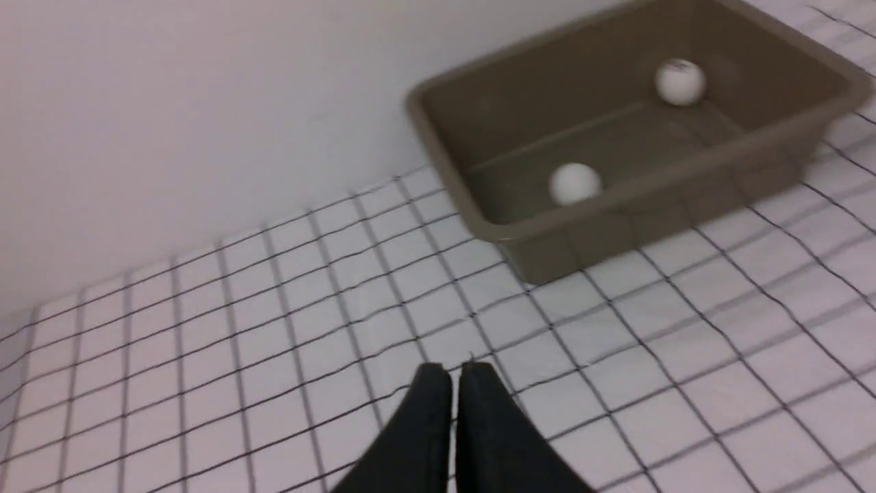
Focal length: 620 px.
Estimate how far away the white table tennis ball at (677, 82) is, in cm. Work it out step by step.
Physical size ~ 4.5 cm
Edges: (655, 82), (705, 82)
Apparent size = 705 - 655 = 50 px
Distance = focal length * physical size / apparent size = 620 * 4.5 / 50 = 55.8 cm
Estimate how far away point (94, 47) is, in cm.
47.2
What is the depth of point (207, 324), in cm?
53.8
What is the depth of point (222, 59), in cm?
50.6
